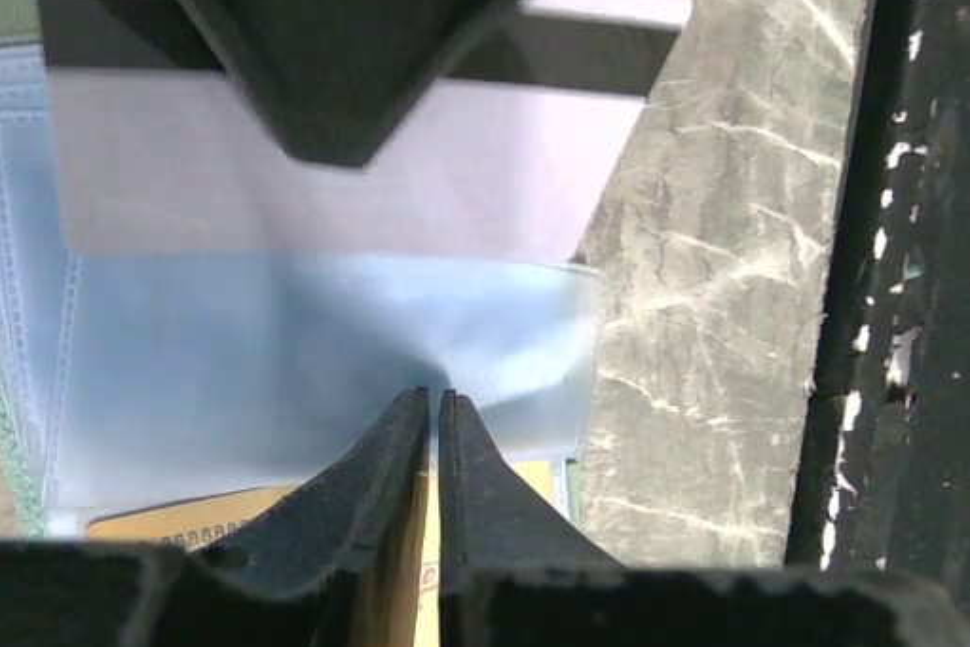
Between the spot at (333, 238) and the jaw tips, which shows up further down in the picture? The jaw tips.
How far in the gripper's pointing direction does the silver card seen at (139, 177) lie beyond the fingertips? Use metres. 0.010 metres.
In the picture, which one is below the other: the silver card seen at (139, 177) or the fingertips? The fingertips.
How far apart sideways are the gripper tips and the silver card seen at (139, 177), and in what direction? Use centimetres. 4.2 centimetres to the left.
